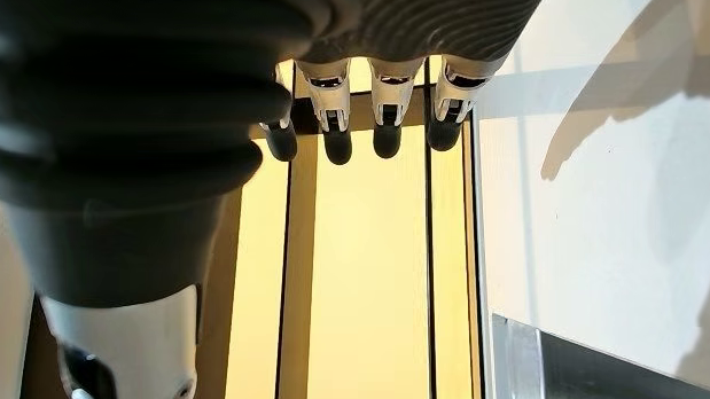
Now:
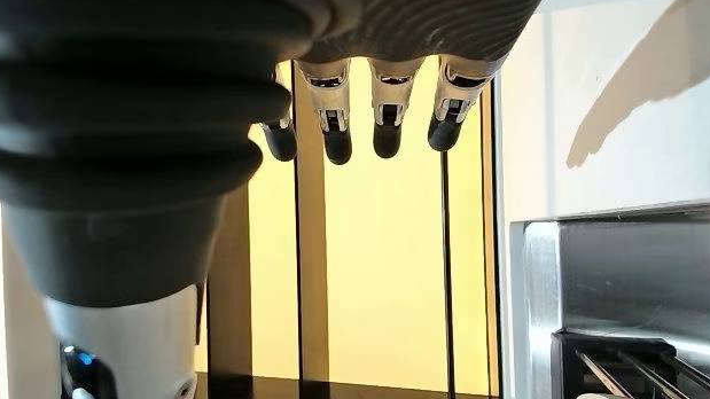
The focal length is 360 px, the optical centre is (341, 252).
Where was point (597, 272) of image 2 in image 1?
[578, 369]
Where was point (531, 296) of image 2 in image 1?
[515, 390]
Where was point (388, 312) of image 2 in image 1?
[370, 396]
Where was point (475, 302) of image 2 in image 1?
[459, 388]
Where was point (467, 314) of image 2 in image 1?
out of view
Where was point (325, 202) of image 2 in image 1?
[311, 277]
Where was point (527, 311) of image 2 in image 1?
out of view
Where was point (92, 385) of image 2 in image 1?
on the gripper
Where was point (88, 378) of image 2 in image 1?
on the gripper
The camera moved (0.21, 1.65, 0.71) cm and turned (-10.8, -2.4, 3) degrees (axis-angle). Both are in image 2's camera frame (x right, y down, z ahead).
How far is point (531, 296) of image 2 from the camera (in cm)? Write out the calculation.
In image 1: (515, 390)
Lens distortion: small
Corrected for the turn = (515, 390) rotated by (10.8, 2.4, -3) degrees = (530, 309)
Shift in y = 309 − 296 = 13 px
Pixels from centre = 309 − 252 = 57 px
Depth = (focal length × move down − pixels from centre × move ahead) / shift = (360 × 1.65 − 57 × 0.71) / 13 = (594 − 40.47) / 13 = 553.53 / 13 = 42.6 cm
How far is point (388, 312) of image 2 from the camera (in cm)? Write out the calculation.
In image 1: (370, 396)
Lens distortion: small
Corrected for the turn = (370, 396) rotated by (10.8, 2.4, -3) degrees = (389, 320)
Shift in y = 320 − 312 = 8 px, too small to triangulate
Depth by eye ≈ 73.8 cm
